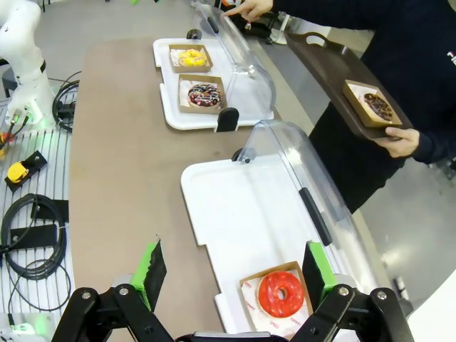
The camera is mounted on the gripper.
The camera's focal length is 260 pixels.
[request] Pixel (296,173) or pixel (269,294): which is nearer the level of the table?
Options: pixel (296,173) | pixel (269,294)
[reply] pixel (269,294)
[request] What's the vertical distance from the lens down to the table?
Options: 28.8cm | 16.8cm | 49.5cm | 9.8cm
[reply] 49.5cm
